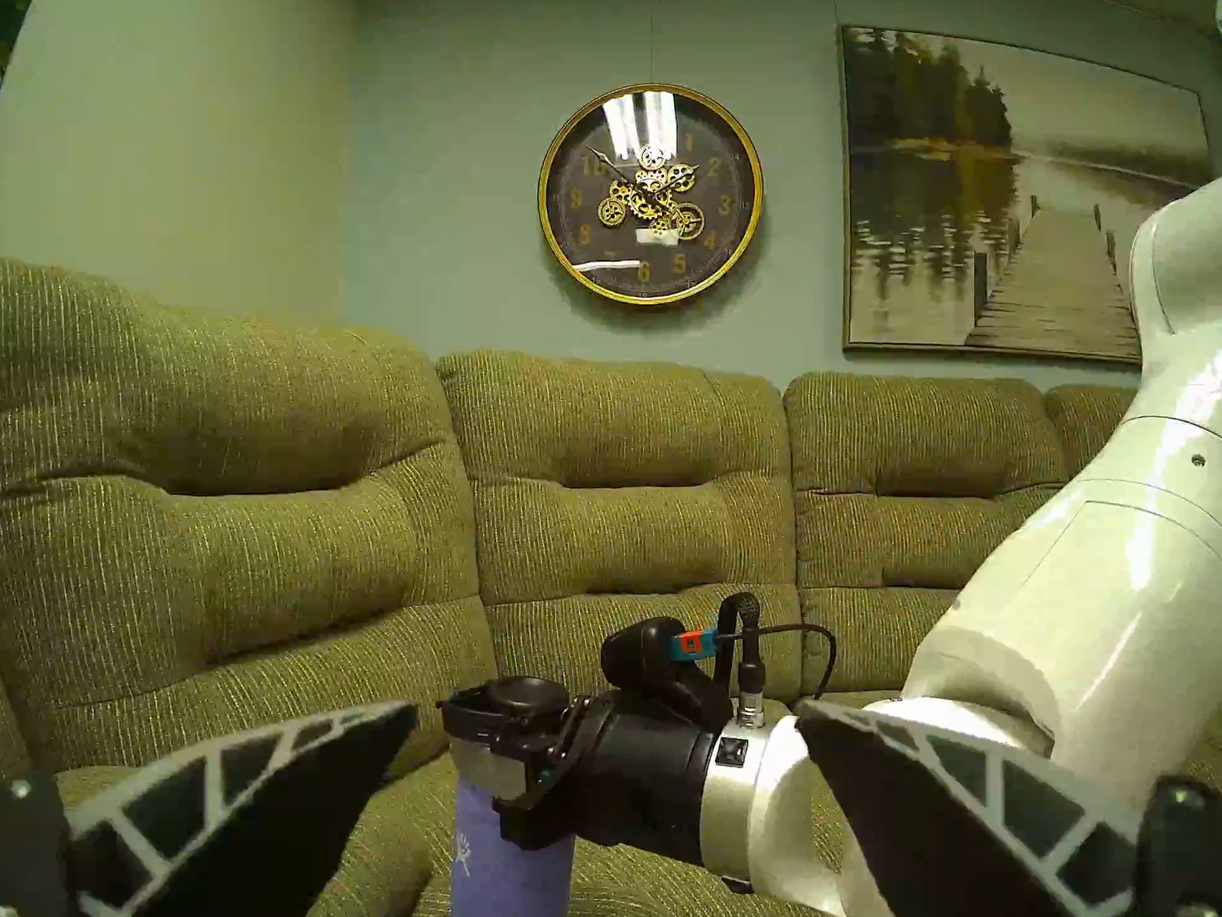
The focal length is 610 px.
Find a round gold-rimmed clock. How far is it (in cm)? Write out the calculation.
Location: (652, 172)
Endpoints: (538, 194), (762, 194)
Size in pixels = 762 - 538 = 224 px
True size ≈ 59.9 cm
Distance = focal length × true size / size in pixels = 610 × 59.9 / 224 = 163.1 cm
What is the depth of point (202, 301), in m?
1.237
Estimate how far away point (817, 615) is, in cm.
123.8
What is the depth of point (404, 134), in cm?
169.7
